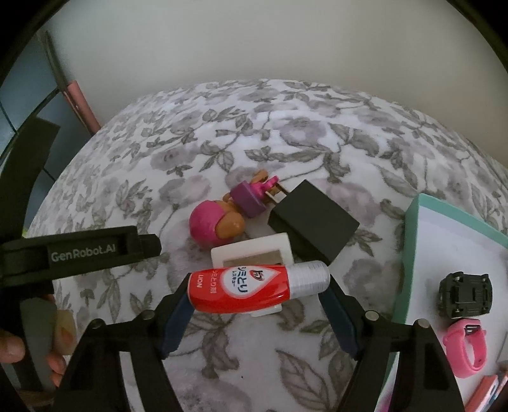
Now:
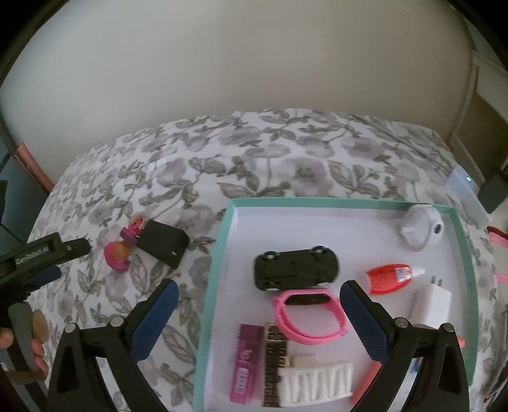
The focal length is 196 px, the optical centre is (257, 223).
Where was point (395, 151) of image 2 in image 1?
[501, 191]
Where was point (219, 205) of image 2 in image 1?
[379, 192]
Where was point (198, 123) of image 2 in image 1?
[317, 89]
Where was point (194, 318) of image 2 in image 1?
[341, 350]
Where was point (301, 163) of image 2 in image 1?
[453, 176]
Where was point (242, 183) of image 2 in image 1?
[400, 174]
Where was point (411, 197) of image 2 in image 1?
out of view
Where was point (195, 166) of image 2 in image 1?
[339, 133]
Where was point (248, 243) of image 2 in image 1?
[421, 253]
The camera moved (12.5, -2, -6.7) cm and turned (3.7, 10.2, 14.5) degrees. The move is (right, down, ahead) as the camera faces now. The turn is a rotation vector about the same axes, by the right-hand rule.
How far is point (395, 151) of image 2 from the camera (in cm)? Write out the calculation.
Same point in image 1: (501, 191)
Lens distortion: too large to triangulate
Depth by eye ≈ 25.2 cm
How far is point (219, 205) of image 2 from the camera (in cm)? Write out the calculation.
Same point in image 1: (379, 192)
Lens distortion: too large to triangulate
Depth by eye ≈ 24.2 cm
